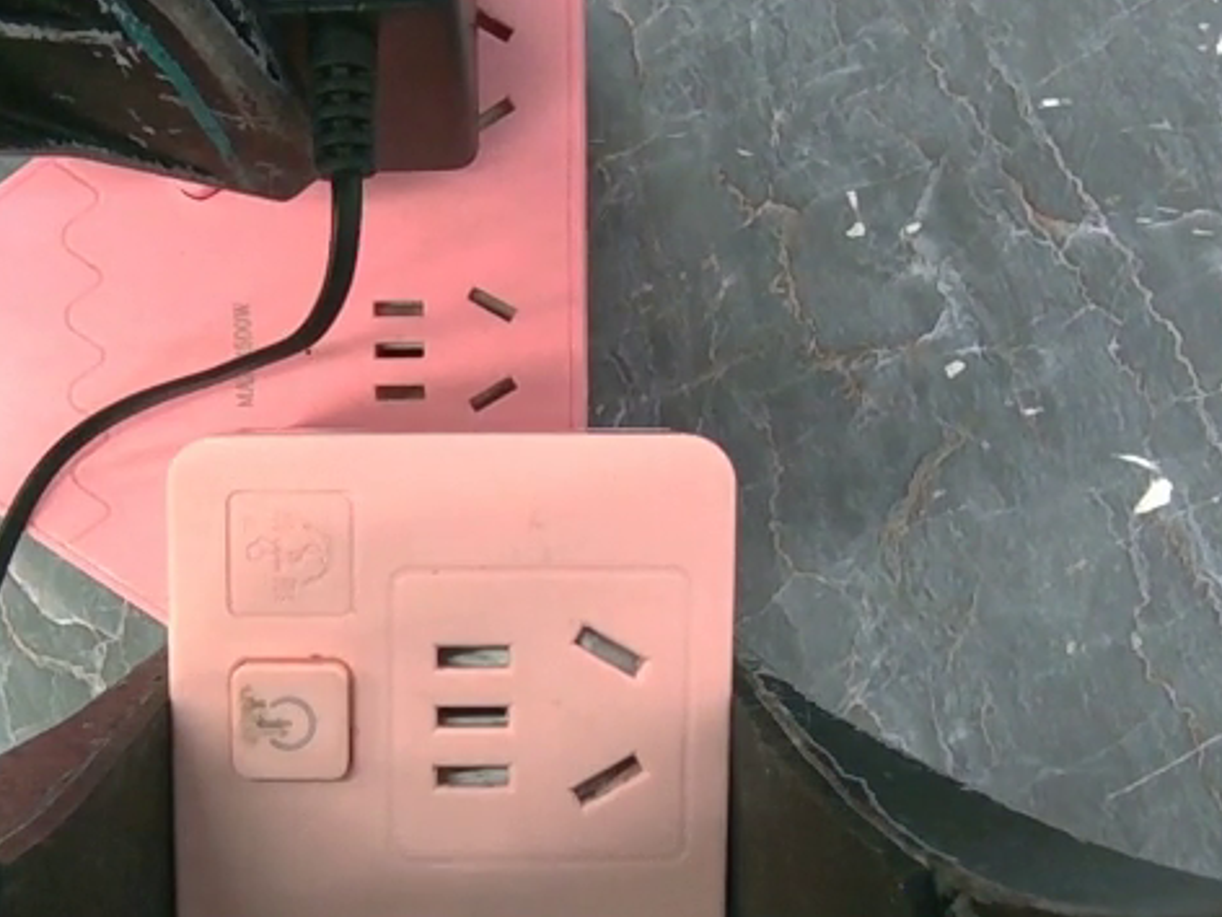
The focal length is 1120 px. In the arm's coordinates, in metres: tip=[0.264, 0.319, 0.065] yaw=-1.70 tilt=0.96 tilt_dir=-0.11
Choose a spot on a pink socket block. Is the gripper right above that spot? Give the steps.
Pink socket block: at (477, 573)
Spot straight below the gripper: (456, 650)
Offset right in the picture ≈ 0.004 m
Offset up in the picture ≈ 0.010 m
Picture right, in the arm's axes = (cos(yaw), sin(yaw)) = (cos(-1.70), sin(-1.70)) = (-0.129, -0.992)
Picture up, in the arm's axes = (-sin(yaw), cos(yaw)) = (0.992, -0.129)
Move = offset right * picture right + offset up * picture up = 0.004 * (-0.129, -0.992) + 0.010 * (0.992, -0.129) = (0.009, -0.005) m
New position = tip + move = (0.264, 0.319) + (0.009, -0.005) = (0.273, 0.314) m
Length of the move = sqrt(0.009^2 + (-0.005)^2) = 0.010 m
Lined up (within 0.02 m)? 0.010 < 0.02, so yes
